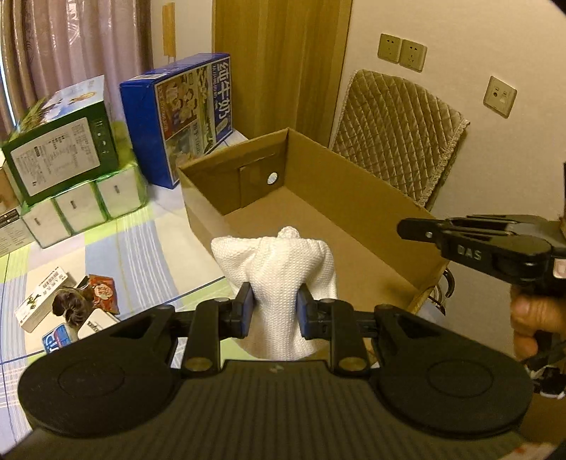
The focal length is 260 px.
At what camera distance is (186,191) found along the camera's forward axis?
35.4 centimetres

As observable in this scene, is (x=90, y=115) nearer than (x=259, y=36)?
Yes

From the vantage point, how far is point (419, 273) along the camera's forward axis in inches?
14.18

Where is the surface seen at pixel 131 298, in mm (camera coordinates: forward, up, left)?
(336, -109, 212)

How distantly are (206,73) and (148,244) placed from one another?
0.369 m

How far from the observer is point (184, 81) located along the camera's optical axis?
0.429 meters

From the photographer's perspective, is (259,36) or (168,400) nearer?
(168,400)

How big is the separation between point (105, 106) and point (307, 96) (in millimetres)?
695

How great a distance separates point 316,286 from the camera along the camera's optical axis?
0.164m

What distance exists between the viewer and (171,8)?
2.115 feet

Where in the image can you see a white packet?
(41,299)

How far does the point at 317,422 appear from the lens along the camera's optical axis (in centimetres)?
4.2

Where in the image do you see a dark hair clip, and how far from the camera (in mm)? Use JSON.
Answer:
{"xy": [69, 308], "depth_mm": 264}

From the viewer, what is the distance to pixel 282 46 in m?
0.653

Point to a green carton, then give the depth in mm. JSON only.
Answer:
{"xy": [60, 149], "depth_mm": 304}

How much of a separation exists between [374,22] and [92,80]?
843mm

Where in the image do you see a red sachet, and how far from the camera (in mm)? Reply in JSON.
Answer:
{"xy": [103, 290], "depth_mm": 314}

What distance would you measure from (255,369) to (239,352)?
0.268 m

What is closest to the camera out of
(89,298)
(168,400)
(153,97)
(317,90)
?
(168,400)

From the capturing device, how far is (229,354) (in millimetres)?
292

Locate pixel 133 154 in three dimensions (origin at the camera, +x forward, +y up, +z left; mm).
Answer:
(451, 136, 278)
